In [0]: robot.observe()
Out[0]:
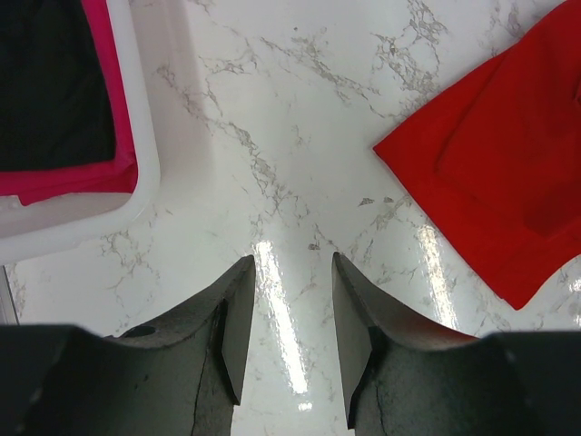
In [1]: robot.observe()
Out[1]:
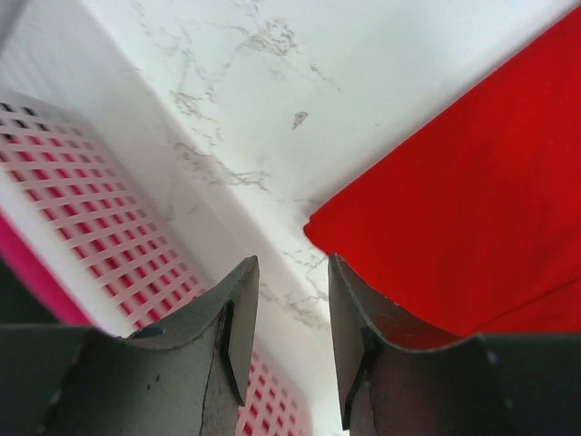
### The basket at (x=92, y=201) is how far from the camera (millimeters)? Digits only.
183

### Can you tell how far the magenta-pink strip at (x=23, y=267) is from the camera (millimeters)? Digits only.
139

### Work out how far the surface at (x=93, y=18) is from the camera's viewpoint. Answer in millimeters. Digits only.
215

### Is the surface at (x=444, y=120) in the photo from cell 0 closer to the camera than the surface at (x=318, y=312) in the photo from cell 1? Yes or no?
No.

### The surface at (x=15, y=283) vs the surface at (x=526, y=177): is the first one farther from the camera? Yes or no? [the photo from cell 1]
Yes.

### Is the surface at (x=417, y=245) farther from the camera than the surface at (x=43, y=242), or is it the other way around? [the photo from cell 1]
surface at (x=417, y=245)

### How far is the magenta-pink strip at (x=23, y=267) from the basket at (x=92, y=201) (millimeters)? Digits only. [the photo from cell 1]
53

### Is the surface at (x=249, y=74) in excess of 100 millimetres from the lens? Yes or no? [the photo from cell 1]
Yes.

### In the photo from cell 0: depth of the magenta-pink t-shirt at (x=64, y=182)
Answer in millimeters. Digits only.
305

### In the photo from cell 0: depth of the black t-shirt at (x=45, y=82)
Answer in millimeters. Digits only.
282

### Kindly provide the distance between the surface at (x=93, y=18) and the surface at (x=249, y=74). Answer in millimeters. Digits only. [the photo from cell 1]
108

